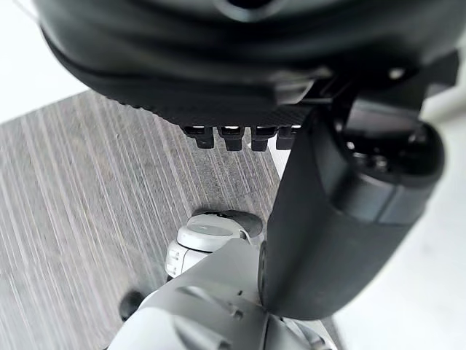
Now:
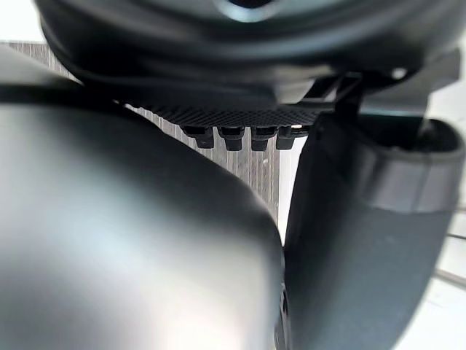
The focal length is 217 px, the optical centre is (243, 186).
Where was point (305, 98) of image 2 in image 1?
on the gripper
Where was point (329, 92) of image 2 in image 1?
on the gripper
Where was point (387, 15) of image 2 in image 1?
moved
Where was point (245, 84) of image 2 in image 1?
on the gripper
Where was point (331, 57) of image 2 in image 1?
on the gripper
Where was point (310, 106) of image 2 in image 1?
on the gripper
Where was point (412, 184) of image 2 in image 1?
moved
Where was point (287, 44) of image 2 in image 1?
moved
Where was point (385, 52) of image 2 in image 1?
on the gripper
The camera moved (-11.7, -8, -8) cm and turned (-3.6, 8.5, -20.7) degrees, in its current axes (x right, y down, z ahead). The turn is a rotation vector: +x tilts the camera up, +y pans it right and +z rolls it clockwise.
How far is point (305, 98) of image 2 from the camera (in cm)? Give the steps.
In image 1: it moves with the camera, so can't triangulate
Depth by eye ≈ 5.9 cm
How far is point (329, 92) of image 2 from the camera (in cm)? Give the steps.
In image 1: it moves with the camera, so can't triangulate
Depth by eye ≈ 5.5 cm
